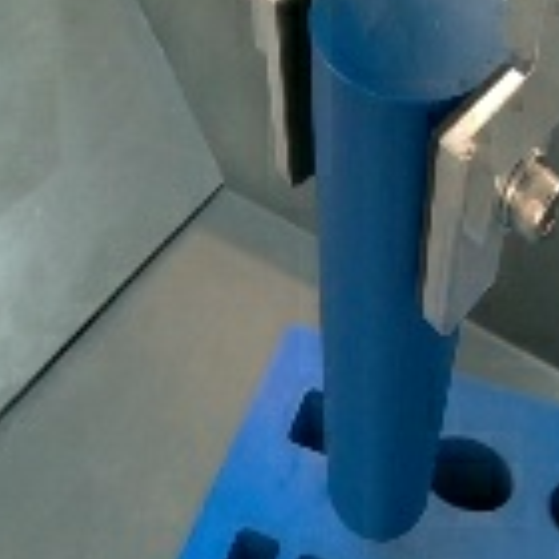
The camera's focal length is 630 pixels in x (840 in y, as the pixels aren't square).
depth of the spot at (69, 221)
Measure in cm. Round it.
48
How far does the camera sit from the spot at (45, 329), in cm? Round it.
46
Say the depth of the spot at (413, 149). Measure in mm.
119
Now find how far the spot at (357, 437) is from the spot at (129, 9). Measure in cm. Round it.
43
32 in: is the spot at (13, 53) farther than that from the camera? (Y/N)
N.
